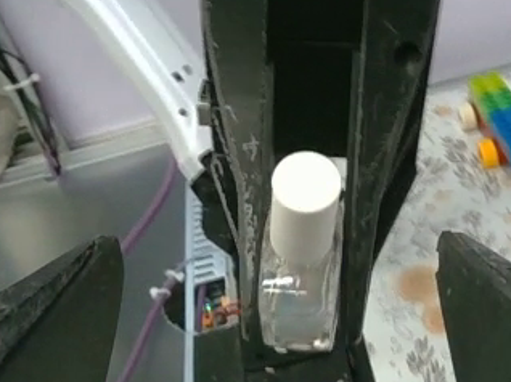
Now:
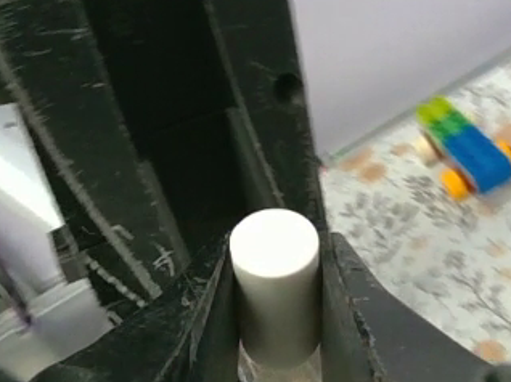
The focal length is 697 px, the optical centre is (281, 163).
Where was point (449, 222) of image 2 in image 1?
[474, 185]
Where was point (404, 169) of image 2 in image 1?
[442, 129]
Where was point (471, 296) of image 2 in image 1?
hidden
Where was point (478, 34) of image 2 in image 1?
out of view
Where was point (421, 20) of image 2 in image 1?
out of view
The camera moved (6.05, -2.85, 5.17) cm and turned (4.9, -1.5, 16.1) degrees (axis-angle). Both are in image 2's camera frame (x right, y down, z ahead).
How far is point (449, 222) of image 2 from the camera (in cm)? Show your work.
Match in image 1: (474, 185)
Lens distortion: small
Without the rotation = (474, 185) rotated by (-4.9, 1.5, -16.1) degrees = (501, 187)
Parallax in x = 501 - 449 = 52 px
Pixels from centre = 501 - 281 = 220 px
Depth = (focal length * move right - pixels from centre * move ahead) / parallax = (697 * 6.05 - 220 * 5.17) / 52 = (4216.85 - 1137.4) / 52 = 3079.45 / 52 = 59.2 cm
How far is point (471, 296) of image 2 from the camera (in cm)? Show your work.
Match in image 1: hidden, so can't triangulate
Depth ≈ 52.0 cm
